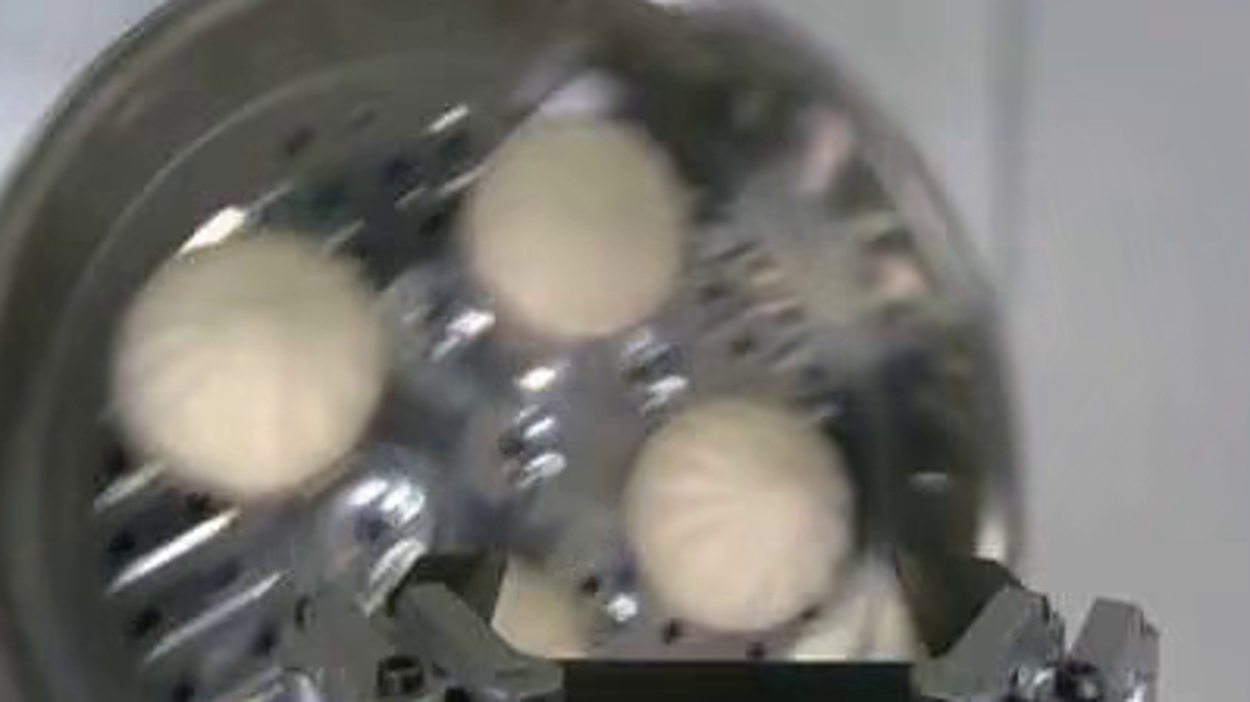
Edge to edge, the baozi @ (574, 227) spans 7.4 cm.
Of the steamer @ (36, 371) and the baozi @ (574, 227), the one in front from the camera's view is the steamer.
